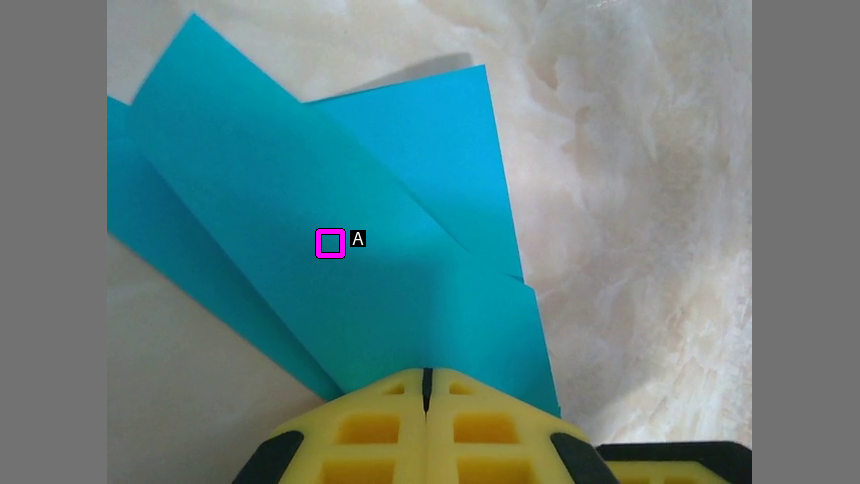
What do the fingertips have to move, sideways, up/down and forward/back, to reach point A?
Travel 0.019 meters left, 0.039 meters up and 0.001 meters back.
